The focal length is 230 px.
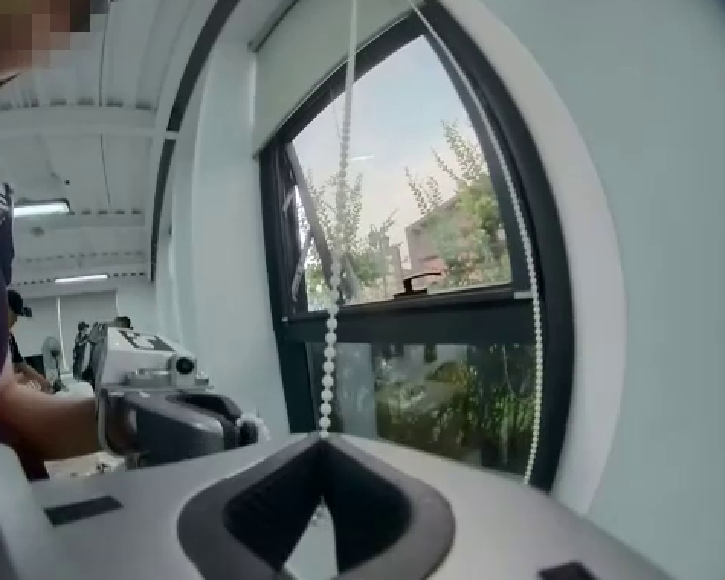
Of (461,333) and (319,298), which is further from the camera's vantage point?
(319,298)

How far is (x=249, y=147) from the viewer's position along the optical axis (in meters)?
0.77

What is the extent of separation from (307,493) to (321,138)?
99.9 cm

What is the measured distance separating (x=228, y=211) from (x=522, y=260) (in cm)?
80.5

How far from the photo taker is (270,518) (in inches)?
2.15

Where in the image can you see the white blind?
(310, 43)

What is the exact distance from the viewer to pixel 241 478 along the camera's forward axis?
52 millimetres

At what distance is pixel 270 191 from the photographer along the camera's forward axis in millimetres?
782

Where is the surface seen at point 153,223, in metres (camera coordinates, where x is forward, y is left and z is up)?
(2.438, 2.860, 1.044)

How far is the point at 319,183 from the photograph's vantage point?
2.800 ft

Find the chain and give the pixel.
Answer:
[333,325]

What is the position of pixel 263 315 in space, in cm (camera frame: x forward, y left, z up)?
(72.0, 33.1, -8.0)

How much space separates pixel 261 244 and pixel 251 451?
2.571 ft

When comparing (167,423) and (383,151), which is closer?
(167,423)

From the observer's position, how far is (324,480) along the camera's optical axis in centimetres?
8.5

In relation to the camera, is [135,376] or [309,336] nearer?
[135,376]

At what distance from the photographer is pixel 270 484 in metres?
0.06

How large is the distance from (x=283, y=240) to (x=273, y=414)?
0.61m

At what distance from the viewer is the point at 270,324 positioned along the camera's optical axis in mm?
734
